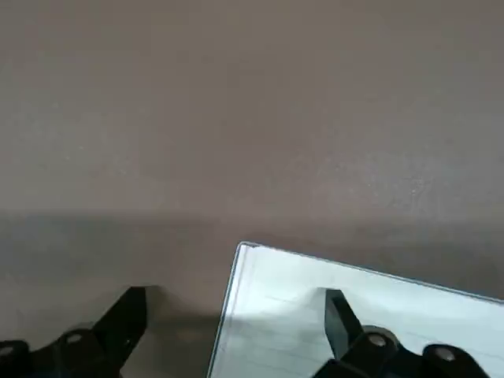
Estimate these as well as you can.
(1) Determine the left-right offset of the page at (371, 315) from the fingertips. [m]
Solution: right by 0.063 metres
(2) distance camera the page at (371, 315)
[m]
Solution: 0.139 metres
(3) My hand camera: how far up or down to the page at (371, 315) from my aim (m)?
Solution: down by 0.003 metres
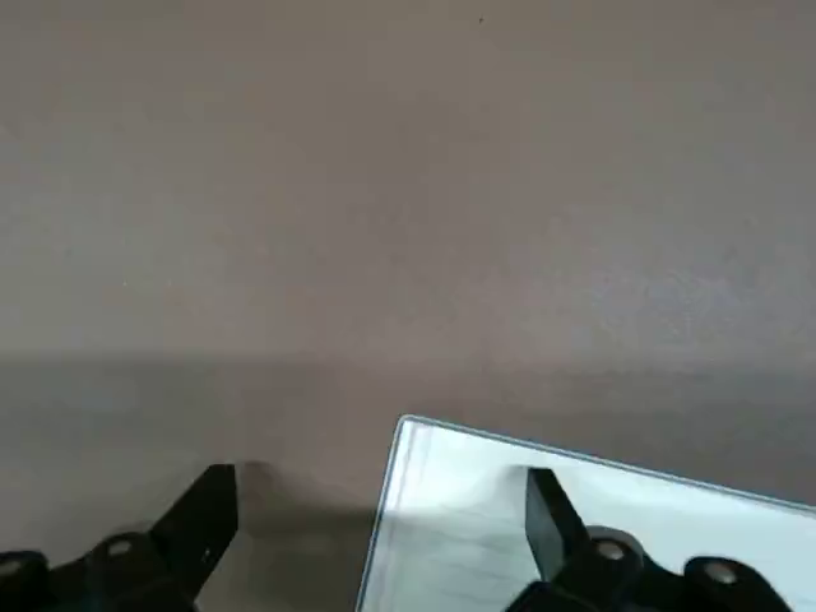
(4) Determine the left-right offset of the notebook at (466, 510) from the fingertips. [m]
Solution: right by 0.025 metres
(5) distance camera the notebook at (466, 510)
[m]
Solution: 0.144 metres
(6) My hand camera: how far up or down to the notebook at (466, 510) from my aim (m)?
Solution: down by 0.006 metres
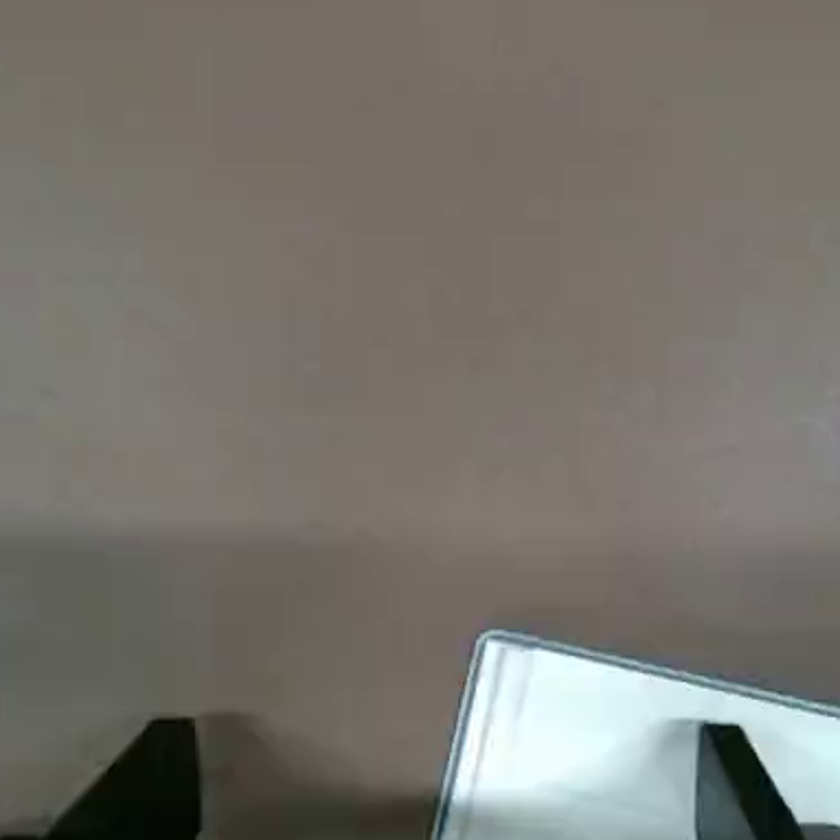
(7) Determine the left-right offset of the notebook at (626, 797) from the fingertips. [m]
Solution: right by 0.030 metres
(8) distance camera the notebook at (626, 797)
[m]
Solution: 0.144 metres
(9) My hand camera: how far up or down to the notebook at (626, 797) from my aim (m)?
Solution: down by 0.005 metres
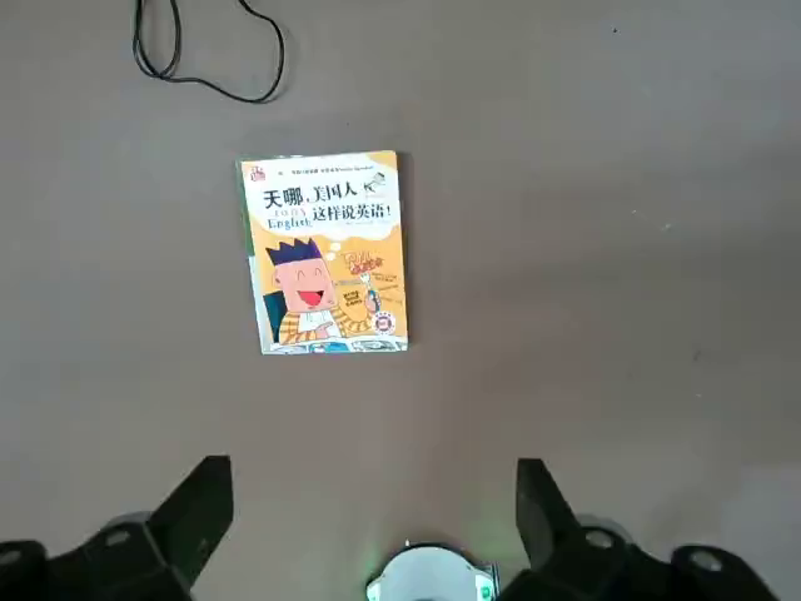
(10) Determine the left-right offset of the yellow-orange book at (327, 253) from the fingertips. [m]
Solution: left by 0.089 metres
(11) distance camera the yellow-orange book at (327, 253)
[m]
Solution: 0.578 metres
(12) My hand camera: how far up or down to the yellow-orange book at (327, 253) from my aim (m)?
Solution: up by 0.060 metres
